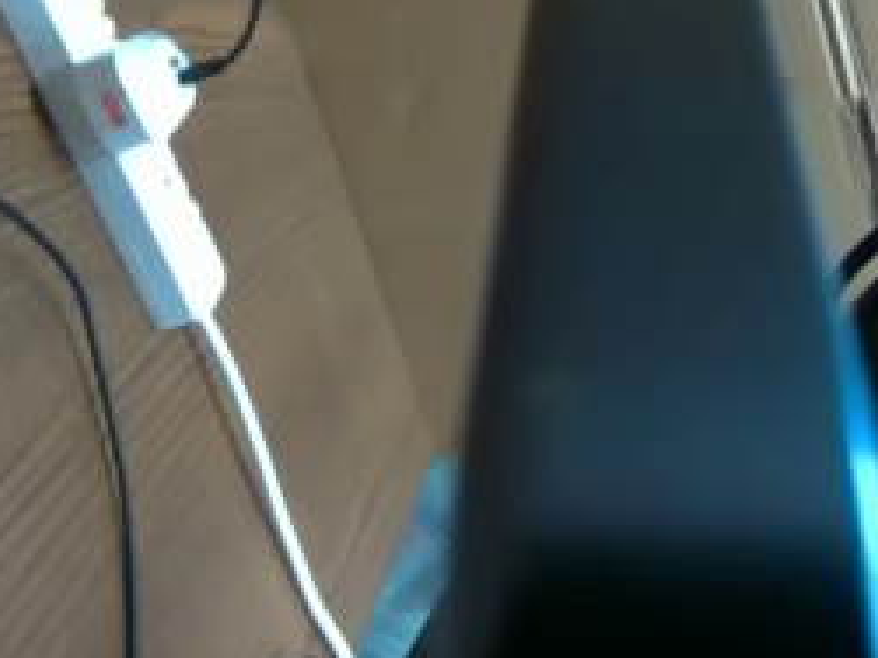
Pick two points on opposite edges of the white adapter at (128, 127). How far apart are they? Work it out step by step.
Physical size ≈ 6.4 cm
Endpoints: (74, 154), (193, 95)
Size in pixels = √((193 - 74)² + (154 - 95)²) = 133 px
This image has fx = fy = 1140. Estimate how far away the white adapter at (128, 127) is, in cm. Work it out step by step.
Distance = focal length · physical size / size in pixels = 1140 · 6.4 / 133 = 54.9 cm
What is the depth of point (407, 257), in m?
0.998
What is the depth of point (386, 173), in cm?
98.2
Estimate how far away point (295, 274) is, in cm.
81.3
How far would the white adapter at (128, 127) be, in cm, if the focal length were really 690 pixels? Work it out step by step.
Distance = focal length · physical size / size in pixels = 690 · 6.4 / 133 = 33.2 cm
